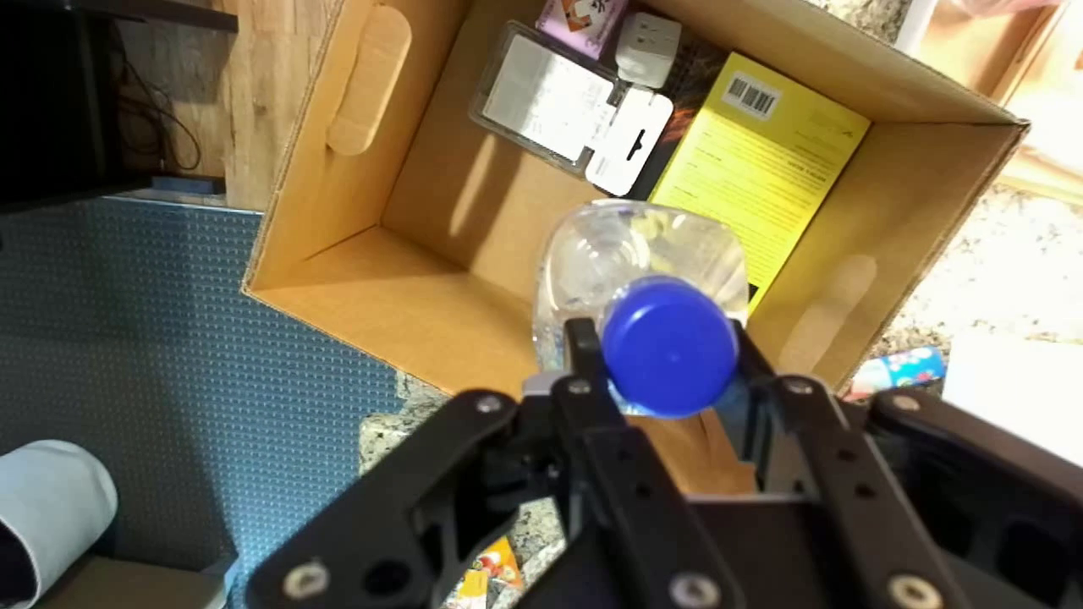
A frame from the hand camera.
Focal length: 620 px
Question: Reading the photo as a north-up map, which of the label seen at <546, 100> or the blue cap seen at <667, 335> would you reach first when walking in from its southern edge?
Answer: The blue cap.

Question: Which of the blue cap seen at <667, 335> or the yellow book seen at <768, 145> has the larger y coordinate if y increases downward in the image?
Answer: The blue cap.

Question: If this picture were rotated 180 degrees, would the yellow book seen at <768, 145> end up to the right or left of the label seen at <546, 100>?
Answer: Left.

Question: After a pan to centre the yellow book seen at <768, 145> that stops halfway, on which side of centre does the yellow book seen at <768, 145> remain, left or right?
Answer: Right.

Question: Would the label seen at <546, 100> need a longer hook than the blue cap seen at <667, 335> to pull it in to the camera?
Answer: Yes.

